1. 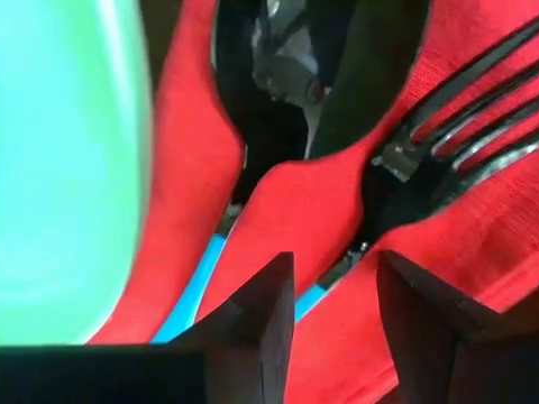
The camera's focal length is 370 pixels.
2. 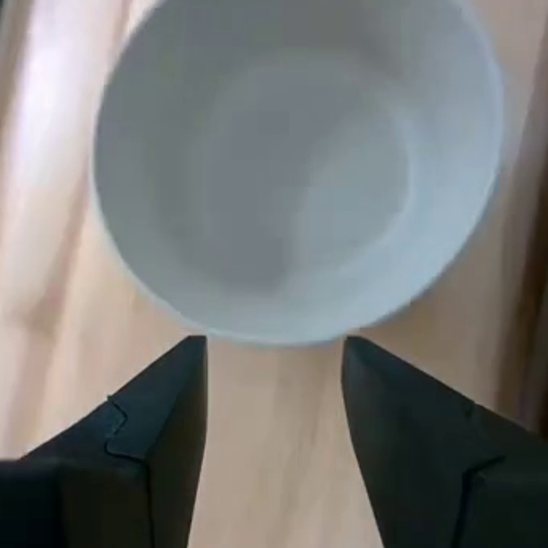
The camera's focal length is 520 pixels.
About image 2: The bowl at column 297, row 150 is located 18.5 centimeters from the end effector's fingertips.
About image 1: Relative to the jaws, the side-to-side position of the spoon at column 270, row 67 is 1.8 centimeters to the left.
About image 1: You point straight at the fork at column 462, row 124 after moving 2.6 centimeters to the right and 4.4 centimeters up.
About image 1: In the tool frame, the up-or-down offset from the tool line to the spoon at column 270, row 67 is 5.6 centimeters up.
